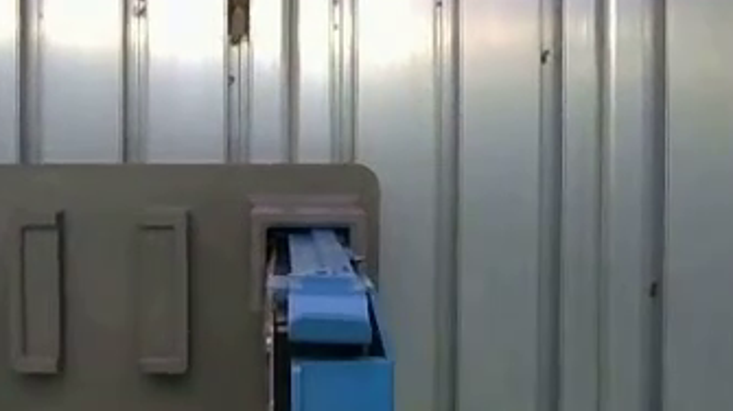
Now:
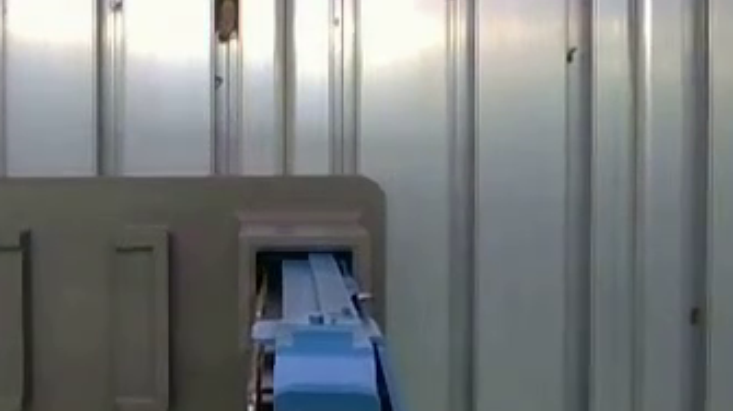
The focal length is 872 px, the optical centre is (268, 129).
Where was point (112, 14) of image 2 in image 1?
[136, 19]
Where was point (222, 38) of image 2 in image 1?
[233, 41]
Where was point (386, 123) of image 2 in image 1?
[380, 118]
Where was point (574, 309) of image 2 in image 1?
[546, 283]
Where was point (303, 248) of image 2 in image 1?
[306, 224]
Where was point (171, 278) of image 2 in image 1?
[189, 254]
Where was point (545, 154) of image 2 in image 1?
[521, 145]
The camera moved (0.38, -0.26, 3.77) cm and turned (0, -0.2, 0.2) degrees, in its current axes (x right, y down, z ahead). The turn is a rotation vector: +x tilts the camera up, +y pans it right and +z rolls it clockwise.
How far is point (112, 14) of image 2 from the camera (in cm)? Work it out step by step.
Match in image 1: (136, 19)
Lens distortion: small
Without the rotation = (136, 19) rotated by (0, 0.2, -0.2) degrees = (139, 20)
Parallax in x = 139 − 112 = 27 px
Pixels from centre = 139 − 268 = -129 px
Depth = (focal length × move right − pixels from centre × move ahead) ÷ parallax = (872 × 0.38 − (-129) × 3.77) ÷ 27 = (331.36 − (-486.33)) ÷ 27 = 817.69 ÷ 27 = 30.3 cm
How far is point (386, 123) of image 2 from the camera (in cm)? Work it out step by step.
Match in image 1: (380, 118)
Lens distortion: small
Without the rotation = (380, 118) rotated by (0, 0.2, -0.2) degrees = (383, 118)
Parallax in y = 118 − 123 = -5 px, too small to triangulate
Depth ≈ 29.8 cm
